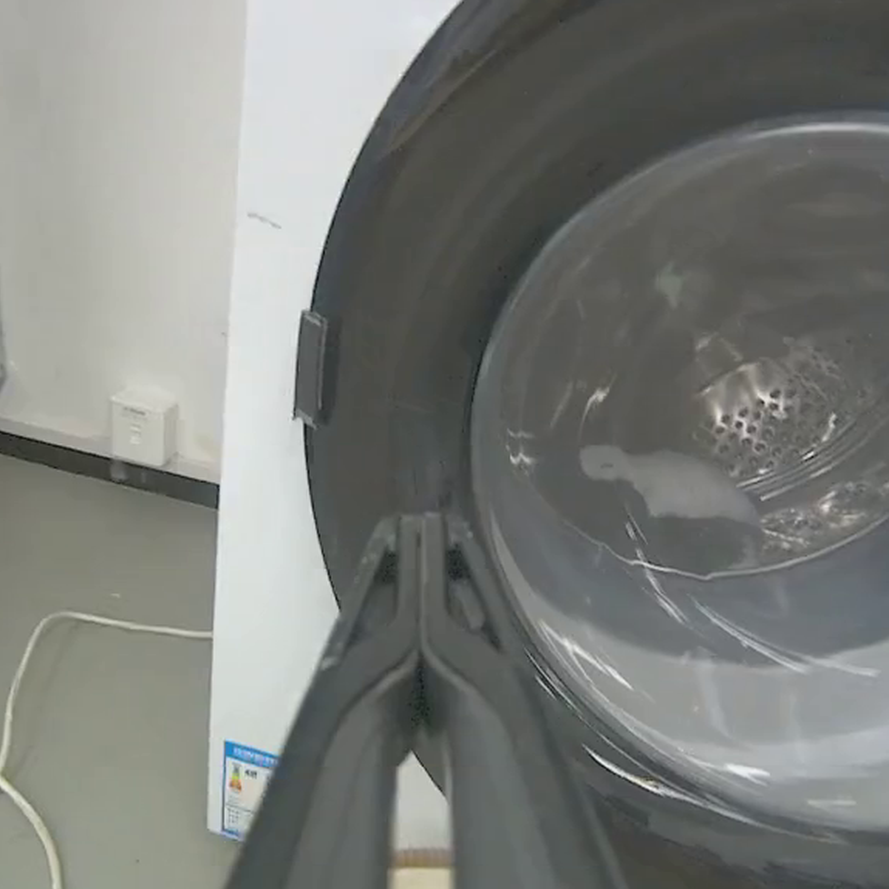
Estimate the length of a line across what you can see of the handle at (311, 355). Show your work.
Physical size: about 6.0 cm
Edges: (307, 424), (315, 313)
Size in pixels = sqrt((315 - 307)^2 + (424 - 313)^2) = 111 px
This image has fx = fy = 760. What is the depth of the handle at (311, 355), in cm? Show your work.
Distance from the camera = focal length * physical size / size in pixels = 760 * 6.0 / 111 = 41.1 cm
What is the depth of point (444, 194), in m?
0.368
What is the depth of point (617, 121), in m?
0.345
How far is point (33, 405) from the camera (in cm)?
117.5
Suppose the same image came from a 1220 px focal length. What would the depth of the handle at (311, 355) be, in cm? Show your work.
Distance from the camera = focal length * physical size / size in pixels = 1220 * 6.0 / 111 = 65.9 cm
